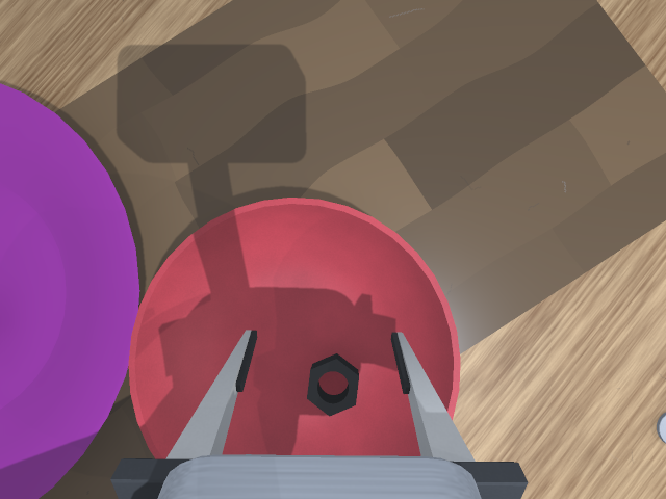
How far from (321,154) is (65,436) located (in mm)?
206

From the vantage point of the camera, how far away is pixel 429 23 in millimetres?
220

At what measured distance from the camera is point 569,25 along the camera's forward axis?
0.218 meters

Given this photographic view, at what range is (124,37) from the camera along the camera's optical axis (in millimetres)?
225

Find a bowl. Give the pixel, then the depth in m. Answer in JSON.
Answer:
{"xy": [302, 319], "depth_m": 0.206}

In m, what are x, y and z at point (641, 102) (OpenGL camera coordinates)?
(0.180, 0.086, -0.213)

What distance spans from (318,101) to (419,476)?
7.83 inches

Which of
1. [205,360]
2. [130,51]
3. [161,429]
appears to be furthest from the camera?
[130,51]

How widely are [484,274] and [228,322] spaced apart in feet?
0.486

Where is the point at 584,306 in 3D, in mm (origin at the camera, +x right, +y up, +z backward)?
(142, -32, -207)

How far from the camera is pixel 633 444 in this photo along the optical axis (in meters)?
0.201

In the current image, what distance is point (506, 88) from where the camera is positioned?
0.709ft

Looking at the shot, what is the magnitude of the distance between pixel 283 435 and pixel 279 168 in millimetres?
150

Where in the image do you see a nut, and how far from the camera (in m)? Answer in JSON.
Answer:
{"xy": [326, 398], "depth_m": 0.194}

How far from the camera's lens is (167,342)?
18.3 cm

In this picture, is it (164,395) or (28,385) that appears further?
(28,385)

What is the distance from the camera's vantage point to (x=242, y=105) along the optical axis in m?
0.220

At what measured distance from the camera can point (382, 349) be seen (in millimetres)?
201

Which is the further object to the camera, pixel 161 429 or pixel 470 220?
pixel 470 220
